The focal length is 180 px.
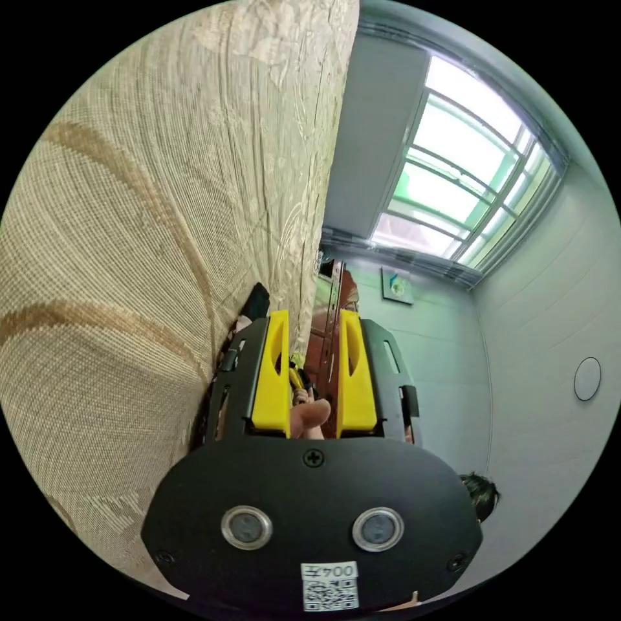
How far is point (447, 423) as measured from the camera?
1.723 m

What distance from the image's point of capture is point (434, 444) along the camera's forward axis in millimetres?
1595

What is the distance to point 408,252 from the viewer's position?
8.569 ft

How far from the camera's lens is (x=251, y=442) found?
1.94 inches

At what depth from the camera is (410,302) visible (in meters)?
2.518
